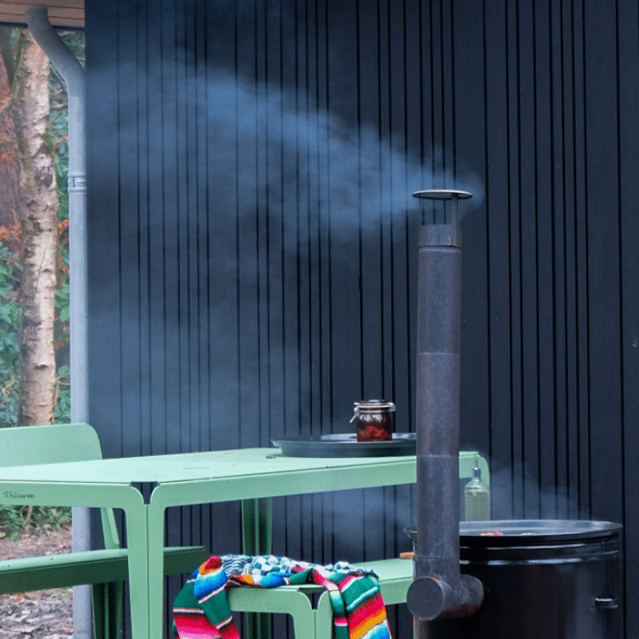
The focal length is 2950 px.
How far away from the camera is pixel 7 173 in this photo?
26412mm

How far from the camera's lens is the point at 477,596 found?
7.45 meters

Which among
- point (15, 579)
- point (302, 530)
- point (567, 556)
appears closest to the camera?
point (567, 556)

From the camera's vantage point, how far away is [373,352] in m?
11.8

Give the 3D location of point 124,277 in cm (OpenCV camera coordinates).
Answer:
(-85, -18, 1284)

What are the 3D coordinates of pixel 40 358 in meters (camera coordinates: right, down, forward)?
(-2.23, 0.31, 23.60)

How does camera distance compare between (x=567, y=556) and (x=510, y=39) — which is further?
(x=510, y=39)

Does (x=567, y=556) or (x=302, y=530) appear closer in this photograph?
(x=567, y=556)

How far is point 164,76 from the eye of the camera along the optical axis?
41.6 ft

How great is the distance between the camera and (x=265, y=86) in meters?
12.2

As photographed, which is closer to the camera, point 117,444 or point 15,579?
point 15,579

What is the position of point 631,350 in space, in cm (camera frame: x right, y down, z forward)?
(114, 11, 1079)

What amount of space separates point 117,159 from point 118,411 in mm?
1102

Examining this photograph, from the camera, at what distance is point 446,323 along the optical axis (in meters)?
7.55

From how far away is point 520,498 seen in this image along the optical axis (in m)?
11.1

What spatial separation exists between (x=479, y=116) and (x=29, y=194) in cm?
1244

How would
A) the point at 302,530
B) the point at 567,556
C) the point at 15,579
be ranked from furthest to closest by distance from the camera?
1. the point at 302,530
2. the point at 15,579
3. the point at 567,556

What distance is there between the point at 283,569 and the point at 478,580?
5.80 ft

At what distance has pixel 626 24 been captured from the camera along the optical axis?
10.9 metres

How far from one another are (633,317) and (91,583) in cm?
220

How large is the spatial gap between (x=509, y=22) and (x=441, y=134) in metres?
0.55

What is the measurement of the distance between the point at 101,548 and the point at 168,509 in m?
0.36

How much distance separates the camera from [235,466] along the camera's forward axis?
31.8 feet
